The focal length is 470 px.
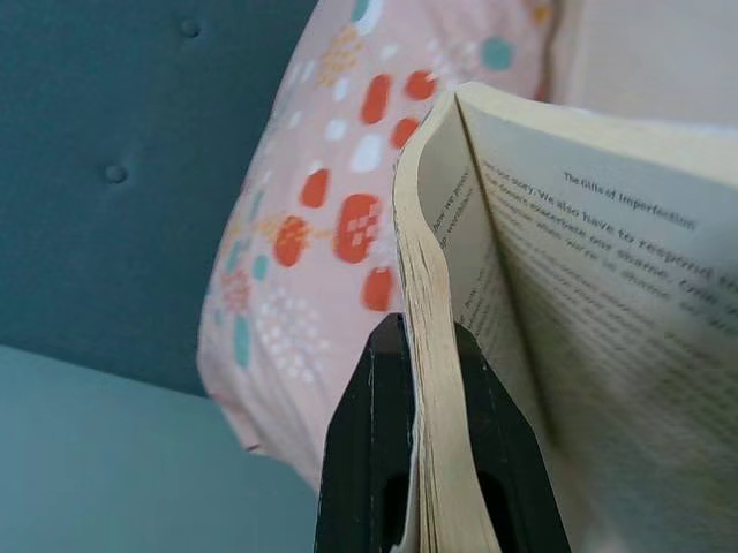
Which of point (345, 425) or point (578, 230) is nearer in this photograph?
point (345, 425)

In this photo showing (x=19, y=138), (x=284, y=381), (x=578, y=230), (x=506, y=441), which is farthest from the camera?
(x=19, y=138)

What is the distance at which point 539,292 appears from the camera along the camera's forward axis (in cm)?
12.9

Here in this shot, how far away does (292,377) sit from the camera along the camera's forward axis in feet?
0.89

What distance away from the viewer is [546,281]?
0.401ft

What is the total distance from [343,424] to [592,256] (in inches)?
2.49

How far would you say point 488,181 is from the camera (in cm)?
12.2

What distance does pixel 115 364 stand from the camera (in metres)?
0.54

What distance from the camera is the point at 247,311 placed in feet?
0.99

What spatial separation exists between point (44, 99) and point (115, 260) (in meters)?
0.19

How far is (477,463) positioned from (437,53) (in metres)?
0.30

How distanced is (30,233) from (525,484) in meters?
0.59

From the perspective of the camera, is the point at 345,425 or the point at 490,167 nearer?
the point at 345,425

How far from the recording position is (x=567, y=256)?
4.21 inches

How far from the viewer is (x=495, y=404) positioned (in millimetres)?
74

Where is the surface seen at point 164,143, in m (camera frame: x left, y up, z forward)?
(0.250, 0.156, 0.576)

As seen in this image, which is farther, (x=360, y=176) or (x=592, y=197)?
(x=360, y=176)

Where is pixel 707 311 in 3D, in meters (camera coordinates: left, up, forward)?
(-0.058, -0.007, 0.080)

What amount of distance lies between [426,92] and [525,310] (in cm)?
20.1

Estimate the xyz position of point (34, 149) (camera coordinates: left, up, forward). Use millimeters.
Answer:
(362, 131, 509)

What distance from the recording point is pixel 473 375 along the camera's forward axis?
7.8 cm

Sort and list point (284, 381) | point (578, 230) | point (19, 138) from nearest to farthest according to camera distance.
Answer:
point (578, 230) → point (284, 381) → point (19, 138)
